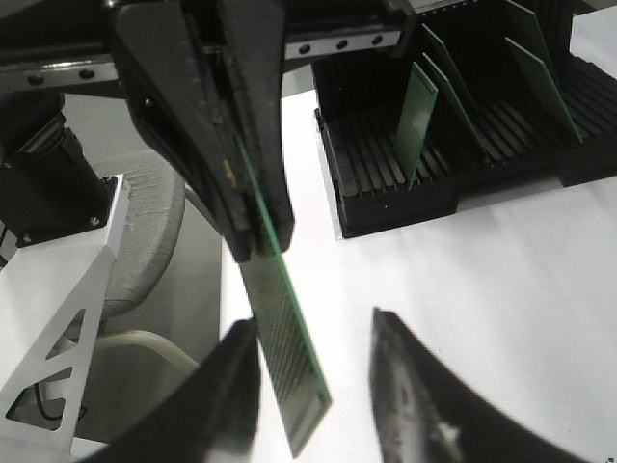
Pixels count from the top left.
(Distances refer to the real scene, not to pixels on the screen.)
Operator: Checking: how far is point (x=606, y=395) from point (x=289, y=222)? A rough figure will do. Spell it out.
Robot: Twenty-four centimetres
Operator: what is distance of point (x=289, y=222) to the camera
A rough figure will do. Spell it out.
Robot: Thirteen centimetres
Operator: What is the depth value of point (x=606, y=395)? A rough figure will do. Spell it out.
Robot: Twenty-seven centimetres
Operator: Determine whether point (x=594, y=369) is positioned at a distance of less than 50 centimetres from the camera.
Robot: Yes
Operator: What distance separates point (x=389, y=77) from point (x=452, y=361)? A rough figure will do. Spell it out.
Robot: Twenty-nine centimetres
